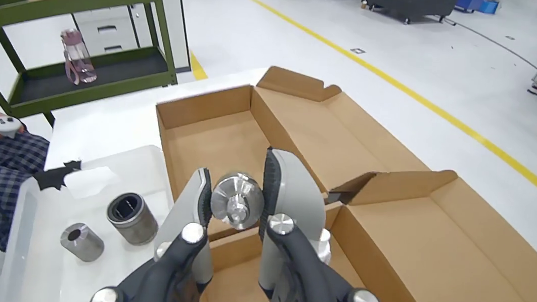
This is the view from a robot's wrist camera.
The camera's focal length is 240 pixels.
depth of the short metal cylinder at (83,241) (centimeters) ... 32.4
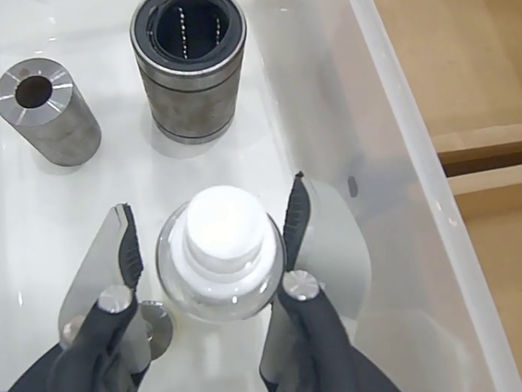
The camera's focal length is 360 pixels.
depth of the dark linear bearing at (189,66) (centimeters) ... 15.3
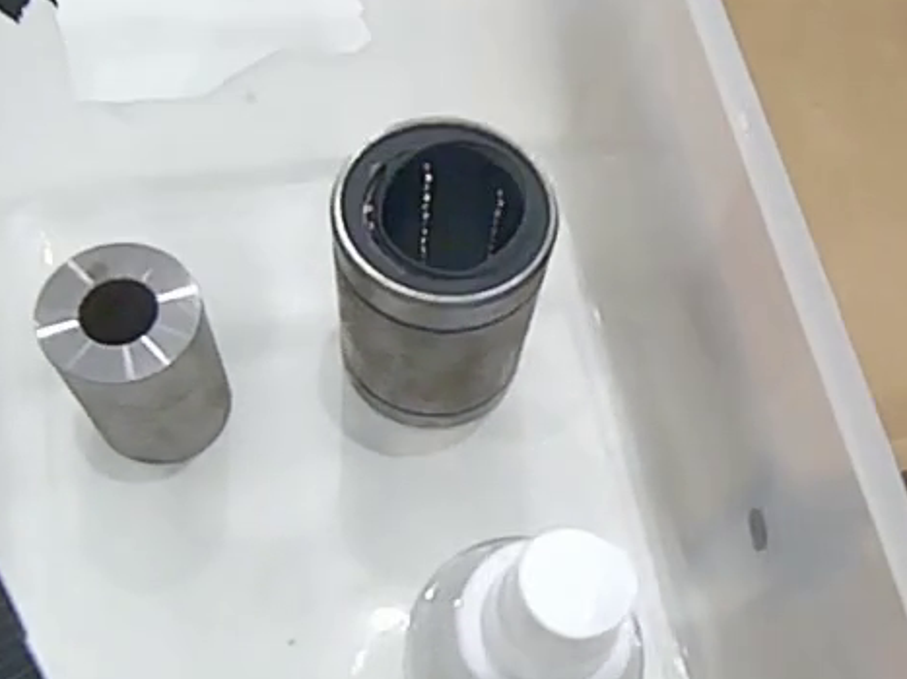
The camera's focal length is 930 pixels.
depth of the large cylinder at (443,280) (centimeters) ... 20.5
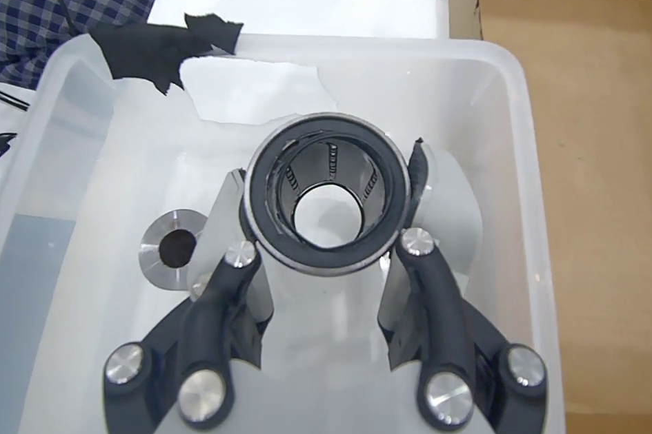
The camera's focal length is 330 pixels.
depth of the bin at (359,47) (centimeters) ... 13.3
